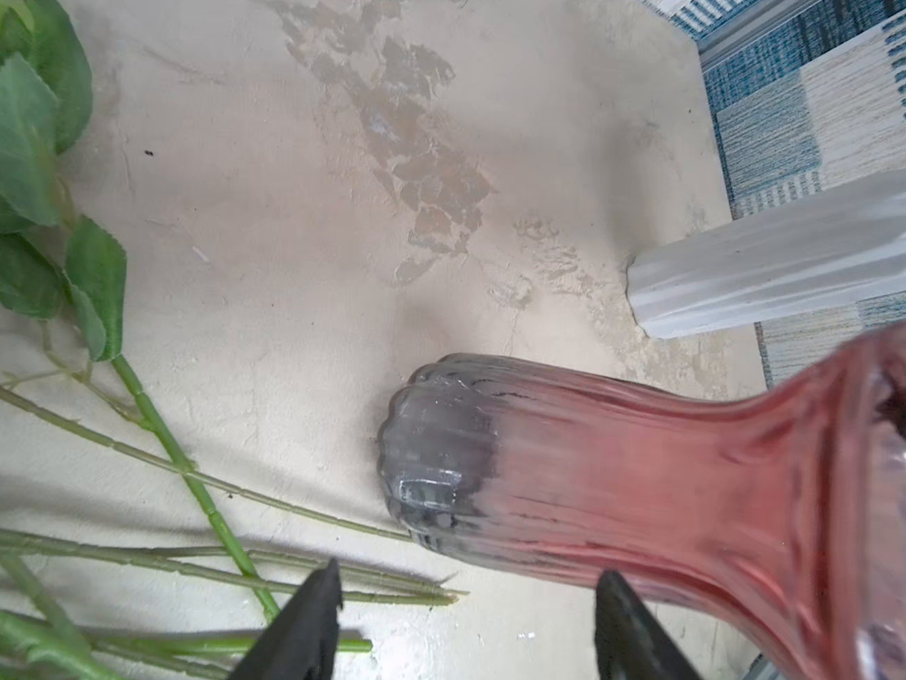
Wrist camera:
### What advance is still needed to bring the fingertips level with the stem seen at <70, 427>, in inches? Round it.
approx. 4 inches

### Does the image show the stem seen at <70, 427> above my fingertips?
yes

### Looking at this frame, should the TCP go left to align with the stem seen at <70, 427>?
yes

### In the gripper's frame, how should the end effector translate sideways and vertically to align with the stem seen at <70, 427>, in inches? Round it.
6 inches to the left and 1 inch down

